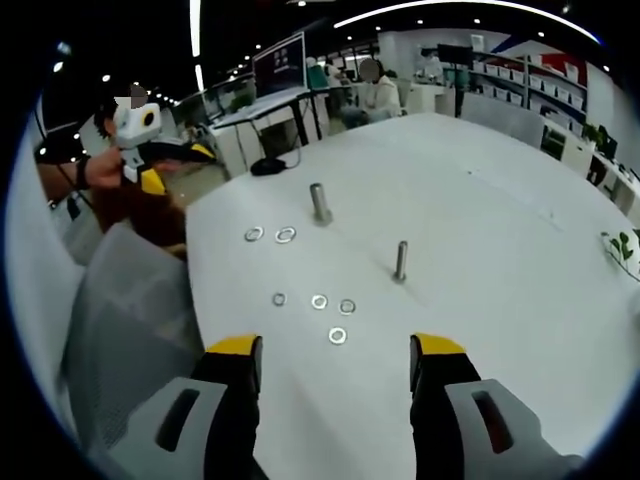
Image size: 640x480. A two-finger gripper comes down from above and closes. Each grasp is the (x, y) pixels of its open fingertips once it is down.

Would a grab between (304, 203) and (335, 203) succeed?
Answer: Yes

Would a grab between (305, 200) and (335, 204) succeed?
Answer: Yes

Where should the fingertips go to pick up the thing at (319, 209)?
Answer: [[307, 199], [333, 206]]

